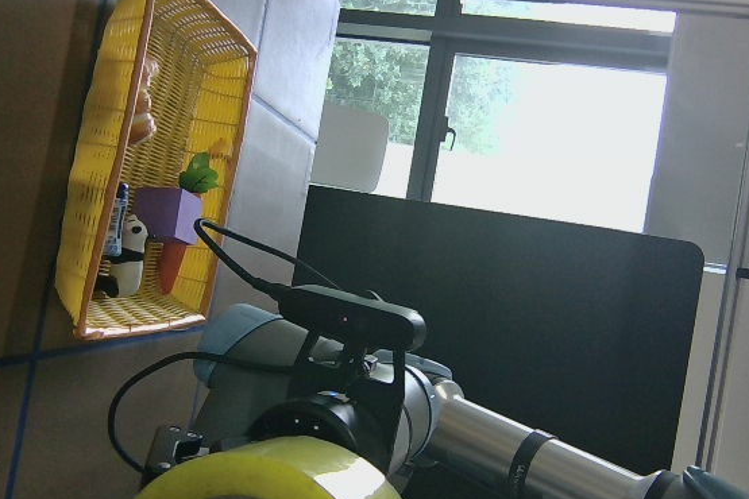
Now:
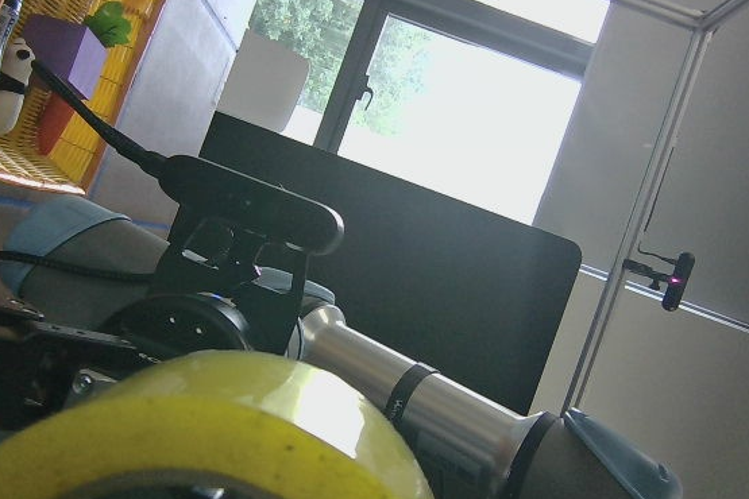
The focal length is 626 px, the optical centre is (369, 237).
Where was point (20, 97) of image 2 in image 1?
[140, 262]
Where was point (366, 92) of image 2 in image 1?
[448, 132]
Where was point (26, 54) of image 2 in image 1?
[139, 229]
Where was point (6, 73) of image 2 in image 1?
[126, 247]
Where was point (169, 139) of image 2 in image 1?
[270, 239]
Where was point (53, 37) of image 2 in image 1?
[157, 203]
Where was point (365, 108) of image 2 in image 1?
[450, 149]
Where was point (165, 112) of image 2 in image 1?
[262, 219]
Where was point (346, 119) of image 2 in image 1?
[434, 163]
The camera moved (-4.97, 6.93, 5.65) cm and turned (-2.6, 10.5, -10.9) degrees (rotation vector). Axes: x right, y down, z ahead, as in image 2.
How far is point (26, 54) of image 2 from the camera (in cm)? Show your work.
In image 1: (139, 229)
Lens distortion: small
With the camera's turn undone = (139, 229) rotated by (2.6, -10.5, 10.9) degrees = (7, 140)
Disparity in y = 140 - 54 = 86 px
Pixels from centre = 140 - 237 = -97 px
Depth = (focal length * move down - pixels from centre * move ahead) / disparity = (626 * 6.93 - (-97) * 5.65) / 86 = (4338.18 - (-548.05)) / 86 = 4886.23 / 86 = 56.8 cm
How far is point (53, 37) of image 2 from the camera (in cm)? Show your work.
In image 1: (157, 203)
Lens distortion: small
With the camera's turn undone = (157, 203) rotated by (2.6, -10.5, 10.9) degrees = (33, 116)
Disparity in y = 116 - 37 = 79 px
Pixels from centre = 116 - 237 = -121 px
Depth = (focal length * move down - pixels from centre * move ahead) / disparity = (626 * 6.93 - (-121) * 5.65) / 79 = (4338.18 - (-683.65)) / 79 = 5021.83 / 79 = 63.6 cm
